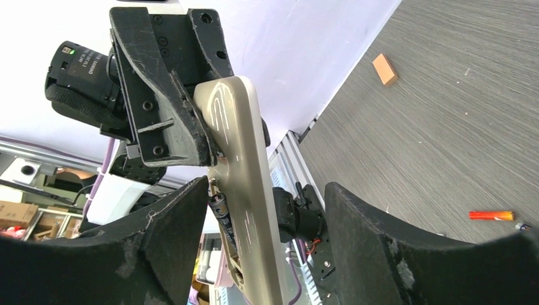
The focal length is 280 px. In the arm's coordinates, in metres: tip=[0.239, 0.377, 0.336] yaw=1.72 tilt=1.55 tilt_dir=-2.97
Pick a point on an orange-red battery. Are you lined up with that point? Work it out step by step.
Orange-red battery: pixel (478, 215)
Spot straight below the gripper: (265, 184)
Error right in the image ≈ -0.006 m, after correcting for the viewing angle (in raw pixels, the point is right of the landing spot)
Error up in the image ≈ 0.065 m, after correcting for the viewing angle (in raw pixels, the point is below the landing spot)
Image right, in the arm's axes = (cos(yaw), sin(yaw)) = (cos(1.72), sin(1.72)) = (-0.149, 0.989)
Image up, in the arm's axes = (-sin(yaw), cos(yaw)) = (-0.989, -0.149)
Move = error right × image right + error up × image up = -0.006 × (-0.149, 0.989) + 0.065 × (-0.989, -0.149) = (-0.063, -0.016) m
Goal = tip + move = (0.239, 0.377) + (-0.063, -0.016) = (0.176, 0.361) m
Length of the move = √((-0.063)² + (-0.016)²) = 0.065 m
Lined up (within 0.02 m)? 0.065 ≥ 0.02, so no
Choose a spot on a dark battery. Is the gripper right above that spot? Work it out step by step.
Dark battery: pixel (218, 204)
Spot straight below the gripper: (265, 184)
Error right in the image ≈ -0.011 m
Error up in the image ≈ -0.013 m
Image right, in the arm's axes = (cos(yaw), sin(yaw)) = (cos(1.72), sin(1.72)) = (-0.149, 0.989)
Image up, in the arm's axes = (-sin(yaw), cos(yaw)) = (-0.989, -0.149)
Move = error right × image right + error up × image up = -0.011 × (-0.149, 0.989) + (-0.013) × (-0.989, -0.149) = (0.014, -0.009) m
Goal = tip + move = (0.239, 0.377) + (0.014, -0.009) = (0.253, 0.368) m
Length of the move = √(0.014² + (-0.009)²) = 0.017 m
Lined up (within 0.02 m)? 0.017 < 0.02, so yes
